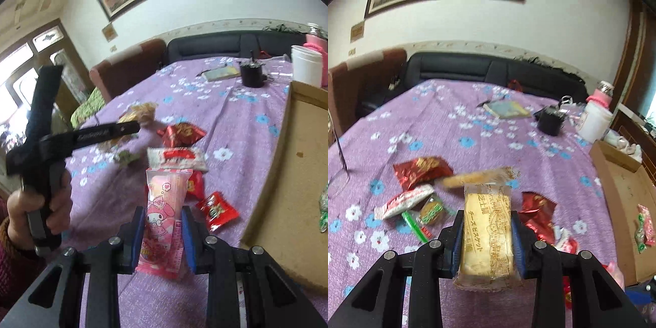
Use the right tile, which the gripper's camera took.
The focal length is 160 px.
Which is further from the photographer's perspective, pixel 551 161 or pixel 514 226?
pixel 551 161

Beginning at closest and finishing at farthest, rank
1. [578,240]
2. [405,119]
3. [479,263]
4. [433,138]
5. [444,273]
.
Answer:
1. [444,273]
2. [479,263]
3. [578,240]
4. [433,138]
5. [405,119]

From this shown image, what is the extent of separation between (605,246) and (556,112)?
296 mm

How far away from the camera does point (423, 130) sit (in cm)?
26.4

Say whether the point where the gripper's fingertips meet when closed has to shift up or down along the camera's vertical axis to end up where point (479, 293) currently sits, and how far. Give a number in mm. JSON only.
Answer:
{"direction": "down", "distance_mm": 74}

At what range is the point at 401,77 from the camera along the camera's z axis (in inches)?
46.00

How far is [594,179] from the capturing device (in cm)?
25.4

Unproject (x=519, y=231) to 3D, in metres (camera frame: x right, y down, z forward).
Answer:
(0.017, 0.041, 0.087)

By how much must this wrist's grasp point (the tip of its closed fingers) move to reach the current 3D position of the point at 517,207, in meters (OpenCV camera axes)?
(0.037, 0.010, 0.057)

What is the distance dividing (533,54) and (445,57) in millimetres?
842

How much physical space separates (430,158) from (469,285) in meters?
0.159

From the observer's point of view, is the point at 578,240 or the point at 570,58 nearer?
the point at 578,240

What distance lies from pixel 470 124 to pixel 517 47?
143.3 centimetres

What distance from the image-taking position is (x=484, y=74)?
1.197m

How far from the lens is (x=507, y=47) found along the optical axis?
1.212 metres

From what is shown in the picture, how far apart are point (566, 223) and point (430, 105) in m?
0.383

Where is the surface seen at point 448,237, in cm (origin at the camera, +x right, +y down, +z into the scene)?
(-2.5, 4.2, 8.0)

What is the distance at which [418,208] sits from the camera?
145mm

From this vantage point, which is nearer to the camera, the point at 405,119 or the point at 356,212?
the point at 356,212

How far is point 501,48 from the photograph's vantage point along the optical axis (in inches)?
48.19

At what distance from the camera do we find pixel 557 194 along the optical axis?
0.211 meters

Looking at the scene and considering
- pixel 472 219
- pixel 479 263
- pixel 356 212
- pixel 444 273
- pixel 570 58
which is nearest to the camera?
pixel 444 273

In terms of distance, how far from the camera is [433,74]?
1181mm

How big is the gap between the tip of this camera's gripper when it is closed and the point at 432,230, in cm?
6.4

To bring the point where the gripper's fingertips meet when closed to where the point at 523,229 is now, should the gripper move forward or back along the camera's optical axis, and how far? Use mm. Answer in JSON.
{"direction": "back", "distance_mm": 39}

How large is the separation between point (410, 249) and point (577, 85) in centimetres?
166.6

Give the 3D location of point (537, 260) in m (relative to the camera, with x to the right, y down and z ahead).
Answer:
(0.024, 0.049, 0.066)
